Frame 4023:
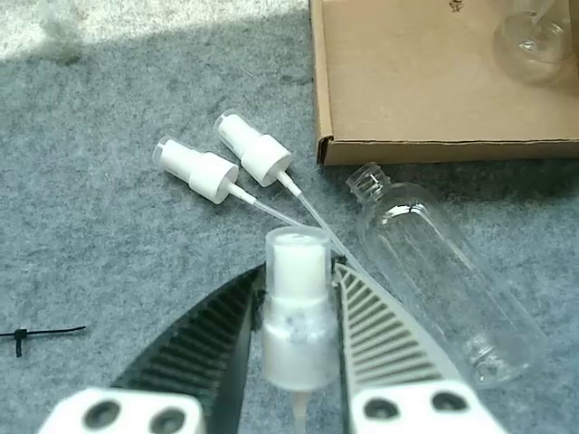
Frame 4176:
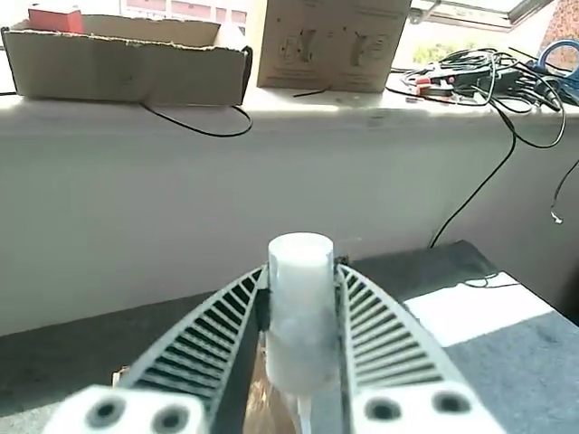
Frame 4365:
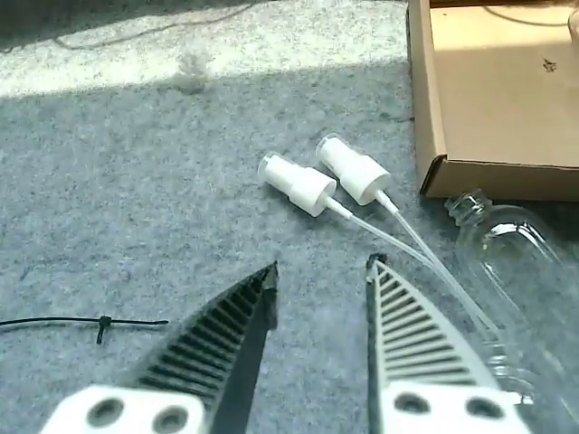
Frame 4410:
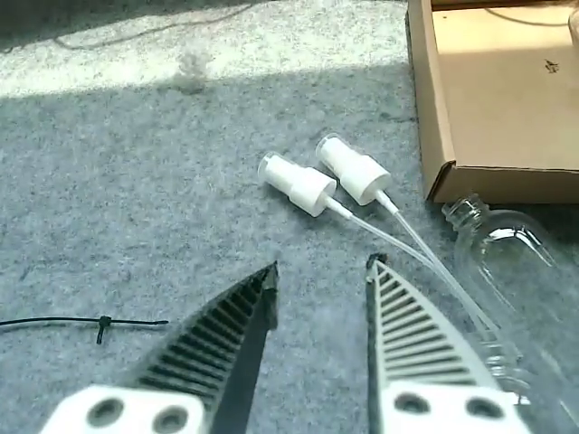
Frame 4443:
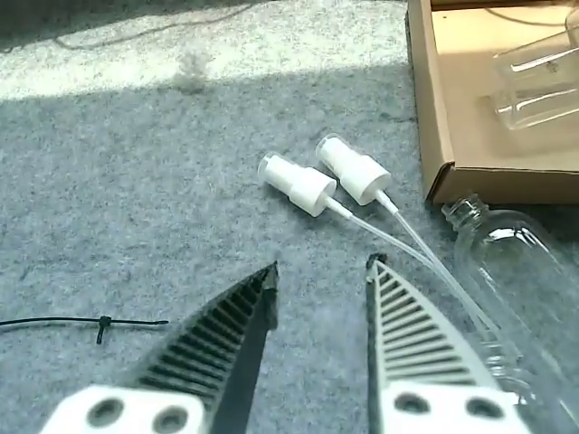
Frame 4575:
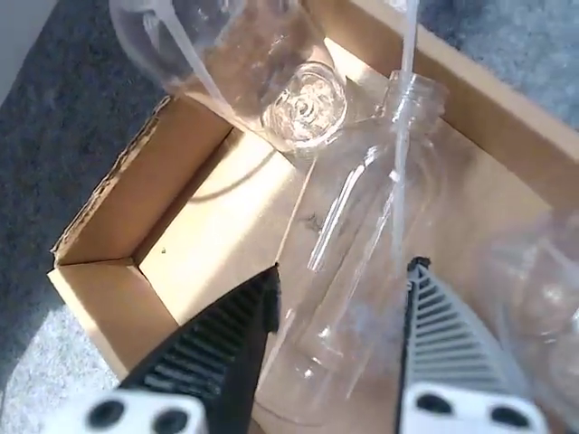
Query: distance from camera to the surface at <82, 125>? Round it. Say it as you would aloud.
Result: twenty-two centimetres
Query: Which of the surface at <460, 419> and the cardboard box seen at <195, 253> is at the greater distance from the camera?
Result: the cardboard box seen at <195, 253>
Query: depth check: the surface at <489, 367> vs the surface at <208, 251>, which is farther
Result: the surface at <208, 251>
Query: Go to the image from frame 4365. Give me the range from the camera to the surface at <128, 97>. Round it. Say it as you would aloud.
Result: twenty-eight centimetres
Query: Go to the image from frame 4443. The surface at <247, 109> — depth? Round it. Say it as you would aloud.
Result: twenty-seven centimetres
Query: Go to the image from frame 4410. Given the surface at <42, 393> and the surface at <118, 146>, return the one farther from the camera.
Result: the surface at <118, 146>
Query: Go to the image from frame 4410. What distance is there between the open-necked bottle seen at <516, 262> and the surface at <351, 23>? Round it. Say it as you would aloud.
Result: nineteen centimetres
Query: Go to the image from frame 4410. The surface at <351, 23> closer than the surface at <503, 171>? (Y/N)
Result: N
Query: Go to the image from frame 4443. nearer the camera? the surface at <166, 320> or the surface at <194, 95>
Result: the surface at <166, 320>
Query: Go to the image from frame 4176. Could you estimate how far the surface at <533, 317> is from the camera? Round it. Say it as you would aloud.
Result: sixty-one centimetres
